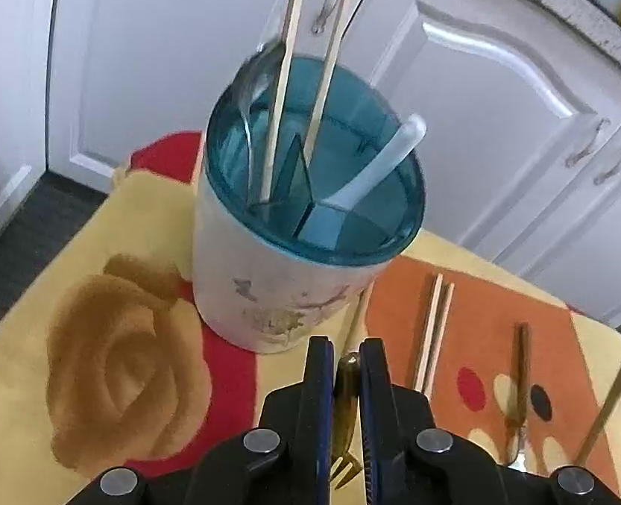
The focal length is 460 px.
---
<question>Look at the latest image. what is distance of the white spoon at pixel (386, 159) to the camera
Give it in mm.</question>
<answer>254 millimetres.</answer>
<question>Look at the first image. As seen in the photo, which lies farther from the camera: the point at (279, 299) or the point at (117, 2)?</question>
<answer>The point at (117, 2).</answer>
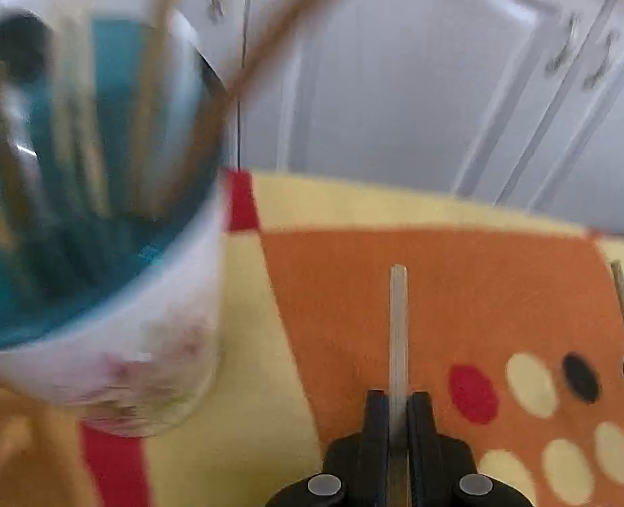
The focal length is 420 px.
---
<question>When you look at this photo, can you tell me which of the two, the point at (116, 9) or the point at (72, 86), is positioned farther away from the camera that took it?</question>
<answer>The point at (116, 9).</answer>
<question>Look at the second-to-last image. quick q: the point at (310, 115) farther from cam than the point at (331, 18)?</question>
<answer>No.</answer>
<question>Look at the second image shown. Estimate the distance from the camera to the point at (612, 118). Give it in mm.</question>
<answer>527 millimetres.</answer>
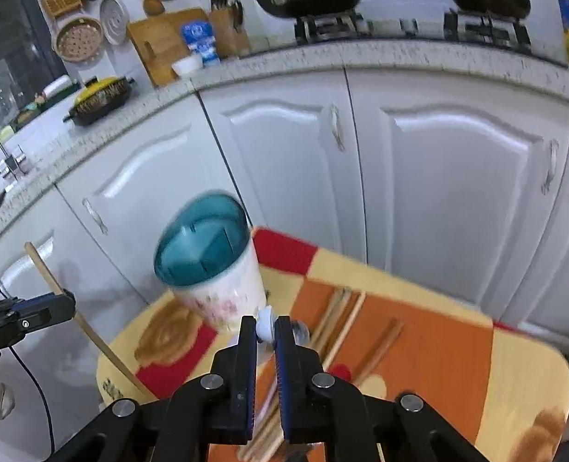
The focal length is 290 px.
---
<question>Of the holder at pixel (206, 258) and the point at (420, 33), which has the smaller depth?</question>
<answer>The holder at pixel (206, 258).</answer>
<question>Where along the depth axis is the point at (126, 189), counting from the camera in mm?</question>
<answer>634 millimetres.</answer>
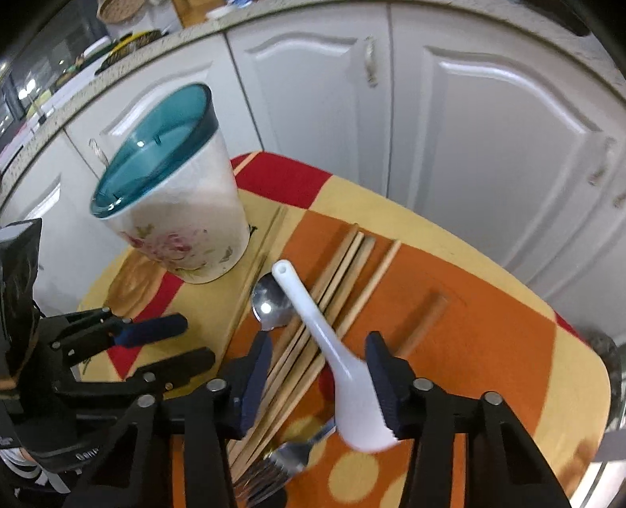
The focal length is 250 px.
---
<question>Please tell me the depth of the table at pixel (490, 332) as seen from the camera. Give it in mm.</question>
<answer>143 millimetres.</answer>
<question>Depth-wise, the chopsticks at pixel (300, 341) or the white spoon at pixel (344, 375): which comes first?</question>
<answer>The white spoon.</answer>
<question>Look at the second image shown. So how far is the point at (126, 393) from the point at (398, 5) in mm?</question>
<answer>494 millimetres.</answer>
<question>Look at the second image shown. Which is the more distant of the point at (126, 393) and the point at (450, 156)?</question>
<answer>The point at (450, 156).</answer>
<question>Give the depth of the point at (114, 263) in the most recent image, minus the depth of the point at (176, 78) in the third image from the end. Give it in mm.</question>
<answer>135 millimetres.</answer>
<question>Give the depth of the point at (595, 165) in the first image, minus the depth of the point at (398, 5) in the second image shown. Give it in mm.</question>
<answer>209 millimetres.</answer>
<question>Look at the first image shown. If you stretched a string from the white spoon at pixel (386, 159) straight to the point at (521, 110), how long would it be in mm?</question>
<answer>470 millimetres.</answer>
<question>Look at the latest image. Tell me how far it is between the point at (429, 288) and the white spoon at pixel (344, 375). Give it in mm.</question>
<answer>94 millimetres.</answer>
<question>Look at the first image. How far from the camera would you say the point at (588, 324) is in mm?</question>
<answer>448 millimetres.</answer>
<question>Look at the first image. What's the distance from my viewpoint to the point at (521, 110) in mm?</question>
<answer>606 millimetres.</answer>
